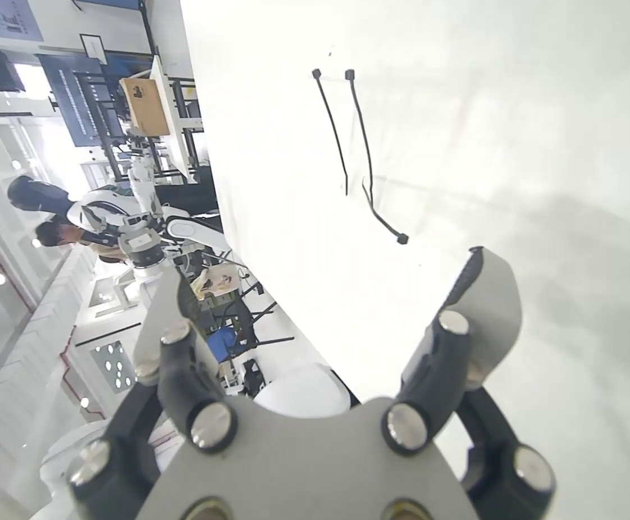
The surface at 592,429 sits 12.1 cm from the camera.
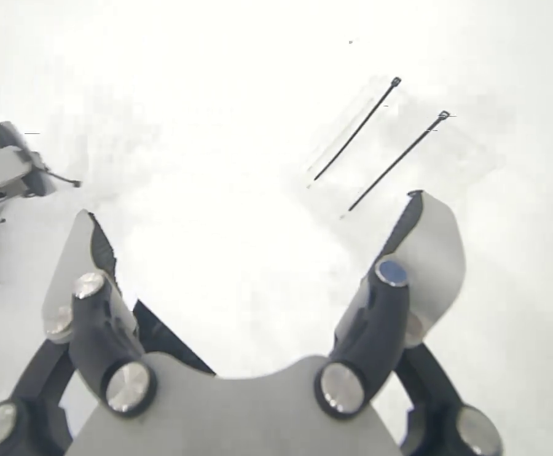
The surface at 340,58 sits 21.7 cm from the camera.
